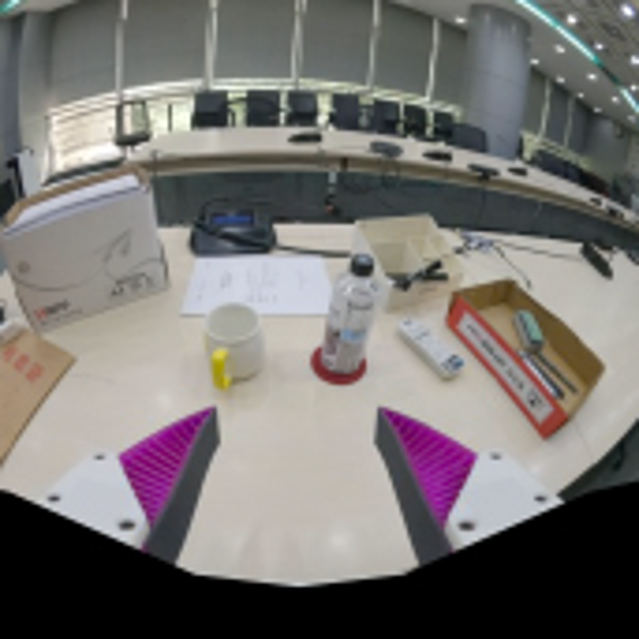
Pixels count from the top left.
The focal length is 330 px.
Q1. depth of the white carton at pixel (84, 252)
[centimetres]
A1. Approximately 45 centimetres

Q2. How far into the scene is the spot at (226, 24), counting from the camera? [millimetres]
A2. Approximately 3097 millimetres

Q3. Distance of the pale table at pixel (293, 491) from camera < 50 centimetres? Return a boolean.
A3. True

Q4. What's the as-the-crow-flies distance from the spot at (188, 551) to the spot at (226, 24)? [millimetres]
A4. Approximately 5474 millimetres

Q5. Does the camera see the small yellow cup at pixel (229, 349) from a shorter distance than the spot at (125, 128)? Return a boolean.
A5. True

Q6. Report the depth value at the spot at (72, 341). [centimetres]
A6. Approximately 47 centimetres

